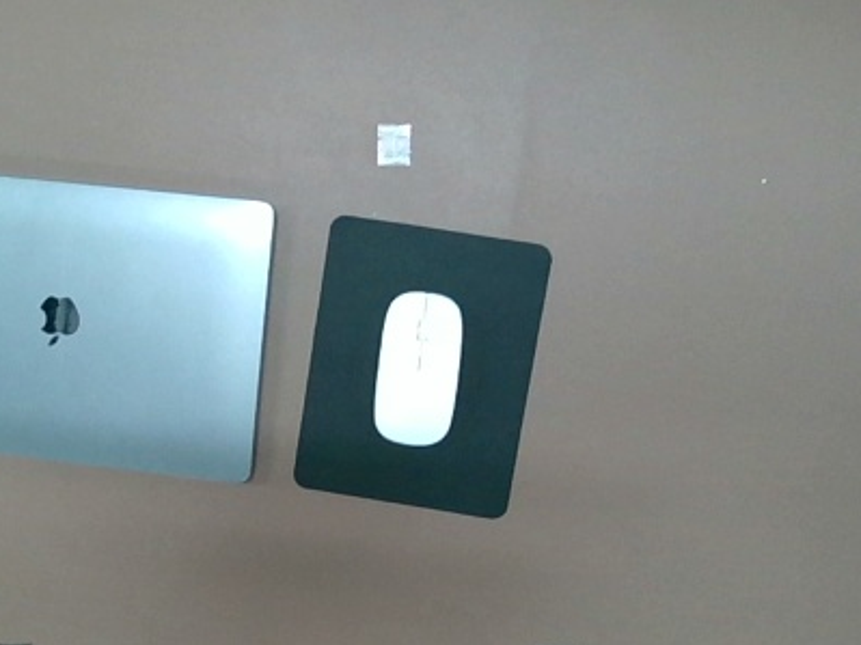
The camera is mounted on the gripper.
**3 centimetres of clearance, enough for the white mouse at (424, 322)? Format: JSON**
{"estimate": false}

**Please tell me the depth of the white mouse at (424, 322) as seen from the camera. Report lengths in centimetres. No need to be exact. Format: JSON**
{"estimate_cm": 62}

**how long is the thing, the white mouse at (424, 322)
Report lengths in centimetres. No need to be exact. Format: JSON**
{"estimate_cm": 11}

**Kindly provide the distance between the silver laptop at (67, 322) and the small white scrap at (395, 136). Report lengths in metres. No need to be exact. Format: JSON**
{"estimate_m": 0.28}

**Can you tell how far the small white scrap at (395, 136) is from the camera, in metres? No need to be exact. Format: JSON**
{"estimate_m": 0.61}

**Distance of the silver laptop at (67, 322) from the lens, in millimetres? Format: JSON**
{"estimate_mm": 627}

